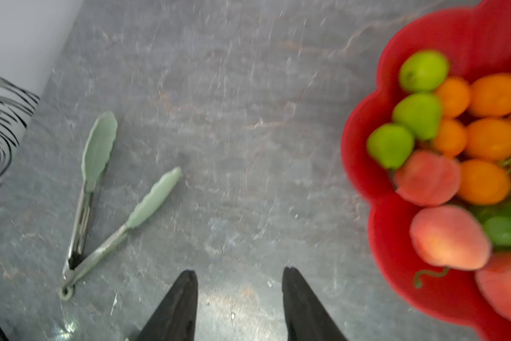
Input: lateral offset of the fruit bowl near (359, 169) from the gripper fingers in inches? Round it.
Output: 4 inches to the right.
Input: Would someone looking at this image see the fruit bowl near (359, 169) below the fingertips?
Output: No.
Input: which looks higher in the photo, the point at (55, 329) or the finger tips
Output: The finger tips.
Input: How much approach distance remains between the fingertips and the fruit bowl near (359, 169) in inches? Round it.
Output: 4 inches.
